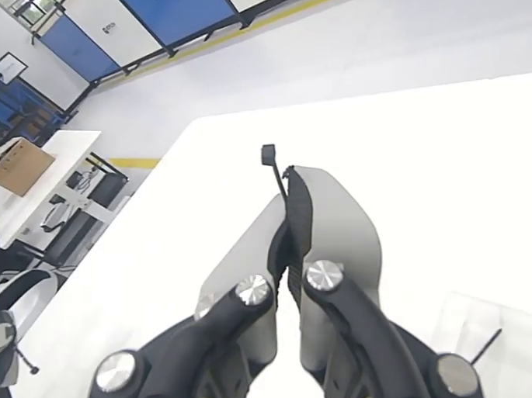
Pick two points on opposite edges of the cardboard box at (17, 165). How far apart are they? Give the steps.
True size ≈ 24.5 cm
Endpoints: (3, 188), (32, 144)
Size in the image = √((32 - 3)² + (188 - 144)²) = 53 px
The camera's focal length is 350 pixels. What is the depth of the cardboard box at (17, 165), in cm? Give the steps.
Distance from the camera = focal length · true size / size in the image = 350 · 24.5 / 53 = 161.8 cm
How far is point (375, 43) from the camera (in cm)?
171.2
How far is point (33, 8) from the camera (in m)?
4.103
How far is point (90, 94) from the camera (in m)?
4.506
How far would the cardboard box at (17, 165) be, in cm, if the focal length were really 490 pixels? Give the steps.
Distance from the camera = focal length · true size / size in the image = 490 · 24.5 / 53 = 226.5 cm
